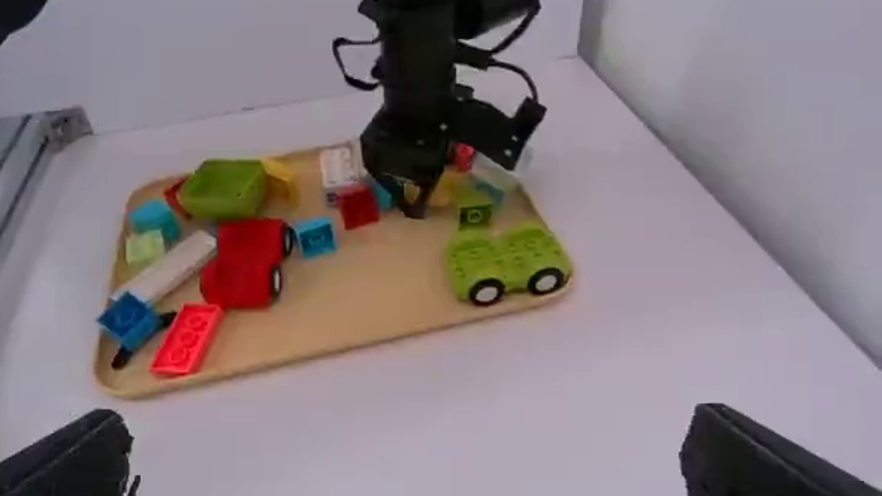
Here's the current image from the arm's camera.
the green toy car @ (525, 259) horizontal offset from tool tip:
9 centimetres to the right
the block @ (180, 356) horizontal offset from tool tip:
17 centimetres to the left
forward fingertip travel left to the block @ (180, 356):
28 centimetres
forward fingertip travel left to the green toy car @ (525, 259):
34 centimetres
